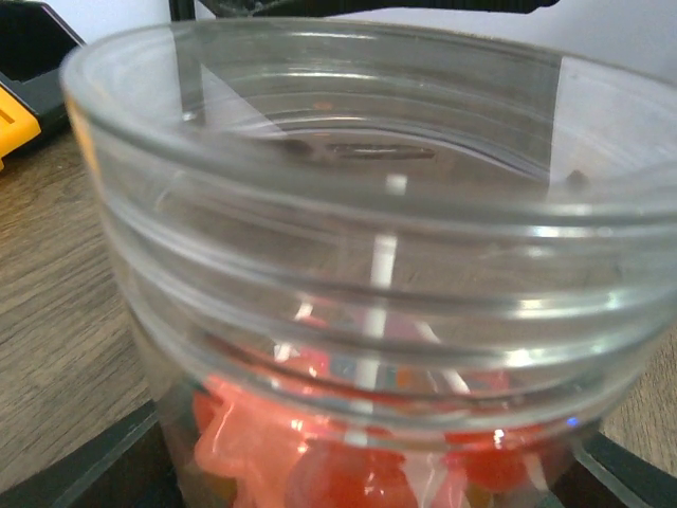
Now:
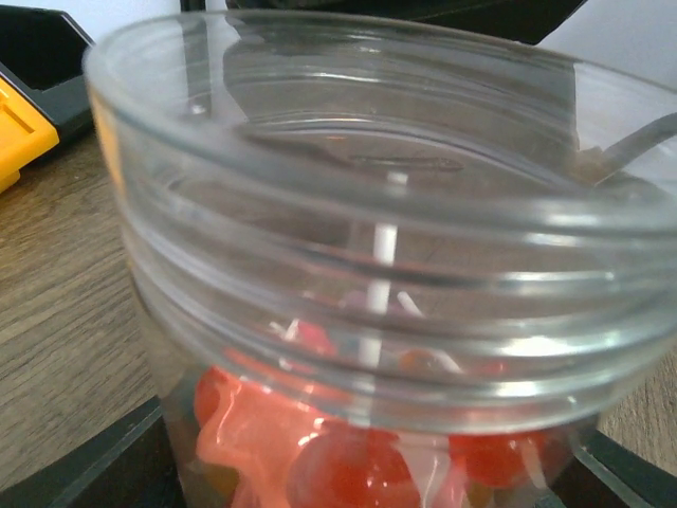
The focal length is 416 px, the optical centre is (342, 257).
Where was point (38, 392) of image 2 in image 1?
[16, 367]
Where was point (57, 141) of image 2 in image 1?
[39, 131]
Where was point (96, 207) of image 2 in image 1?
[78, 196]
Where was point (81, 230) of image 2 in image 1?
[63, 217]
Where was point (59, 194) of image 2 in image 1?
[42, 183]
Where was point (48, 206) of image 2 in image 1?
[31, 195]
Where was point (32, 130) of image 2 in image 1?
[12, 121]
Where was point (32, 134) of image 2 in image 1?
[12, 125]
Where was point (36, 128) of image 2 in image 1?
[16, 118]
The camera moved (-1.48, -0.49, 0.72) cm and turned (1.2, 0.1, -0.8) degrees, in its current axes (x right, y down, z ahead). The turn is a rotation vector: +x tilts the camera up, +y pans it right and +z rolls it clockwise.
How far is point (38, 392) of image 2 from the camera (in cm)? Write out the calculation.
In image 1: (16, 367)
Lens distortion: small
Without the rotation = (16, 367) rotated by (-1.2, -0.1, 0.8) degrees = (11, 372)
Disparity in x = 11 − 38 = -27 px
Pixels from centre = 11 − 342 = -331 px
Depth = (focal length × move right − pixels from centre × move ahead) / disparity = (416 × (-1.48) − (-331) × 0.72) / (-27) = (-615.68 − (-238.32)) / (-27) = -377.36 / (-27) = 14.0 cm
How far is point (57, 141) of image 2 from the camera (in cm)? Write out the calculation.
In image 1: (39, 131)
Lens distortion: small
Without the rotation = (39, 131) rotated by (-1.2, -0.1, 0.8) degrees = (41, 136)
Disparity in x = 41 − 57 = -16 px
Pixels from centre = 41 − 342 = -301 px
Depth = (focal length × move right − pixels from centre × move ahead) / disparity = (416 × (-1.48) − (-301) × 0.72) / (-16) = (-615.68 − (-216.72)) / (-16) = -398.96 / (-16) = 24.9 cm
